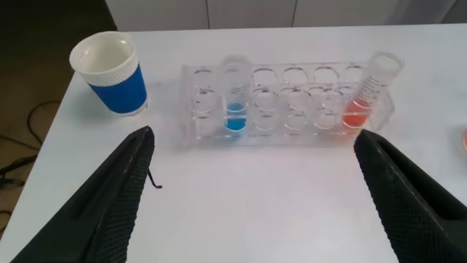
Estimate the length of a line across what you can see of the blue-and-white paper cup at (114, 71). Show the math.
Actual size ≈ 7.0 cm
Opposite edges: (94, 90), (135, 53)
Apparent size = sqrt((135 - 94)^2 + (90 - 53)^2) = 55 px
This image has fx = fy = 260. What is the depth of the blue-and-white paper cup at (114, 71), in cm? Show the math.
Depth = focal length * actual size / apparent size = 260 * 7.0 / 55 = 33.1 cm
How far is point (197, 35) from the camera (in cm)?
46.5
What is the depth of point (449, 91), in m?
0.381
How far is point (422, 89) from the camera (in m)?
0.385
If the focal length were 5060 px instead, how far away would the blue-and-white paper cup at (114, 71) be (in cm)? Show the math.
Depth = focal length * actual size / apparent size = 5060 * 7.0 / 55 = 644.0 cm
